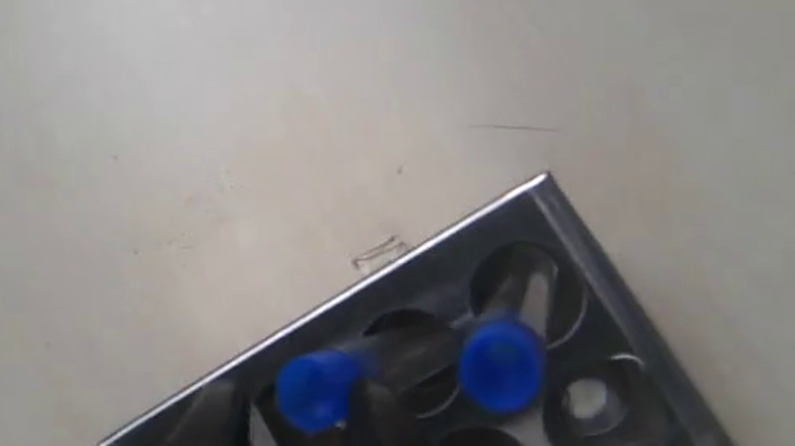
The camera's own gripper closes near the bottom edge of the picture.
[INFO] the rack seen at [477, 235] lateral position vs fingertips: right by 3.5 cm
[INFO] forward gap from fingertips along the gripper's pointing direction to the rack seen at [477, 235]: 3.8 cm
